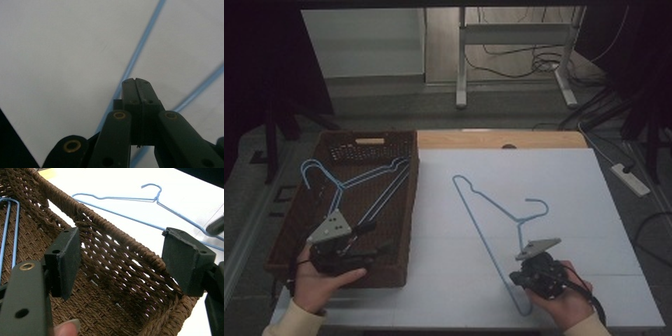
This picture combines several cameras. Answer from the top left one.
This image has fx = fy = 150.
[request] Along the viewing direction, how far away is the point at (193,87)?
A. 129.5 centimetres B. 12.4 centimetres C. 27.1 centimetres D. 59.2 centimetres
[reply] B
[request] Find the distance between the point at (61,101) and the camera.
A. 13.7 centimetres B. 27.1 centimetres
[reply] A
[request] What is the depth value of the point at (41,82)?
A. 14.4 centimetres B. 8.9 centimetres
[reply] A
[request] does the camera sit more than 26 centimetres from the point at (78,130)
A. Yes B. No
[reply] B
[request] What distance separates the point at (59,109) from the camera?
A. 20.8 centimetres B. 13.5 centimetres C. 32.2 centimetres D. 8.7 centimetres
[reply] B
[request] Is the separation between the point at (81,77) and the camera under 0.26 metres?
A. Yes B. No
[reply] A
